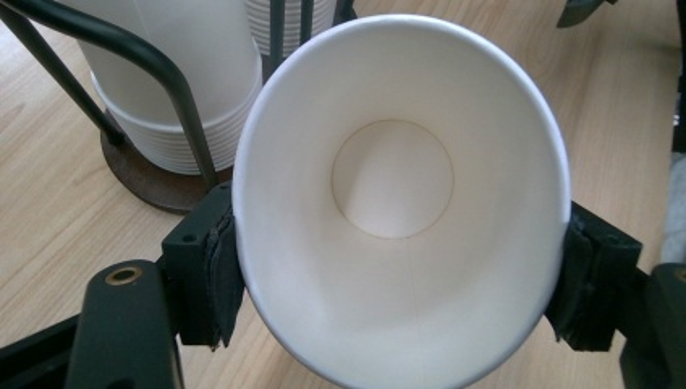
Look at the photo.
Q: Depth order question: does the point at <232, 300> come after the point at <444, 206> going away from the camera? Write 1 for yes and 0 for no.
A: 0
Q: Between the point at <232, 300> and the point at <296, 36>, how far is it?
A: 188 millimetres
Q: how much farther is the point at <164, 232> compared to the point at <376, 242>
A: 57 millimetres
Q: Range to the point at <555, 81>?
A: 288 millimetres
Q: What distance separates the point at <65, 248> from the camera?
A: 183 millimetres
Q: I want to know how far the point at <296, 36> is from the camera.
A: 221 millimetres
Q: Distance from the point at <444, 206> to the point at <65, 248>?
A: 192 millimetres
